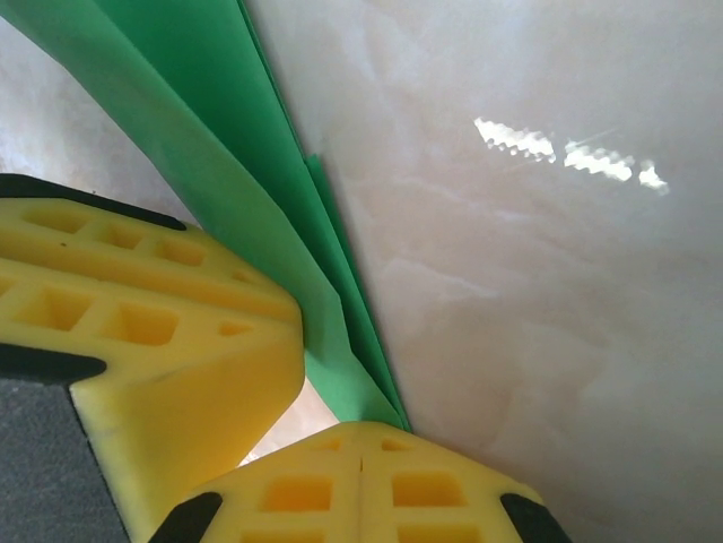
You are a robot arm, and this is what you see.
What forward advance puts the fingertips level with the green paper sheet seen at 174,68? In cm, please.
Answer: Something like 3.6 cm.
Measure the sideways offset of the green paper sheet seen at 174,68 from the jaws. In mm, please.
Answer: Roughly 41 mm left.
